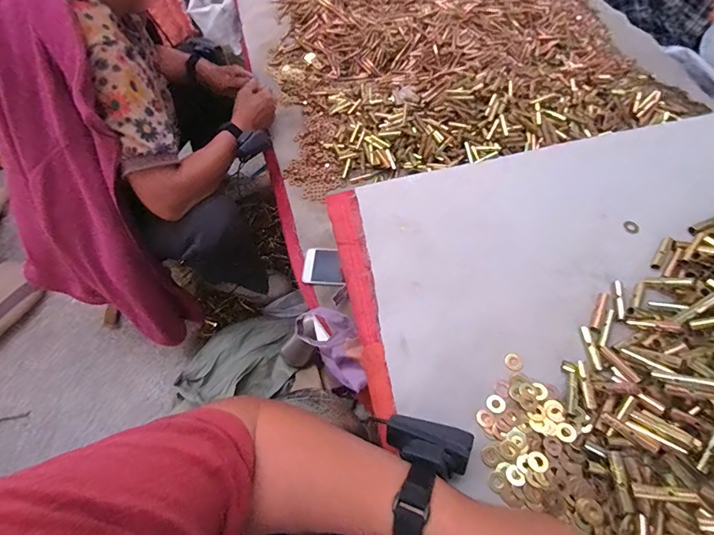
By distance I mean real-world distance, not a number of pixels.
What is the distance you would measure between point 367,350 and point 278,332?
624 millimetres

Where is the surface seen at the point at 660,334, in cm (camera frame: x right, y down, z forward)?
(29.5, 6.5, 39.0)

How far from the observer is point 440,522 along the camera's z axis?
281 mm

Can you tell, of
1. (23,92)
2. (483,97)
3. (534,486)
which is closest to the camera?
(534,486)

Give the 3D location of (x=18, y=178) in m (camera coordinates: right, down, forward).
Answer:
(-0.605, -0.160, 0.693)

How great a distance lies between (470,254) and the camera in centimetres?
45.2

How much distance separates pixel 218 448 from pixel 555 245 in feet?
1.326

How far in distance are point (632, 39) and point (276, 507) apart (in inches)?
50.22

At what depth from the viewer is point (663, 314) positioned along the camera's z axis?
0.403 meters

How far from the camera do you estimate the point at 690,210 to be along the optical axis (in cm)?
46.7

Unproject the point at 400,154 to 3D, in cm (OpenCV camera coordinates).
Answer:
(8.6, -22.4, 78.3)

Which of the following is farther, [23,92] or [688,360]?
[23,92]

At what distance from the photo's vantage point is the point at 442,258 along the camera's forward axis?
17.60 inches

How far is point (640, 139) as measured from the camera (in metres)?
0.516

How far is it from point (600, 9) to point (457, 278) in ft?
3.381

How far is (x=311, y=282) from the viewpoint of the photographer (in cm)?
67.4

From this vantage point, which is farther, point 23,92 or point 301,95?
point 301,95

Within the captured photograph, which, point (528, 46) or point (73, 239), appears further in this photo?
point (528, 46)

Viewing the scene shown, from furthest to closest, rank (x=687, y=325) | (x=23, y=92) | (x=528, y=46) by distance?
(x=528, y=46) > (x=23, y=92) > (x=687, y=325)

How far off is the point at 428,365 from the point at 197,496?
229mm

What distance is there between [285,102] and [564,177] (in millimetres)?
639

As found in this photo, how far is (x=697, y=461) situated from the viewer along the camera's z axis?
0.327m

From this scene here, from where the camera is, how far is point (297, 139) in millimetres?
844
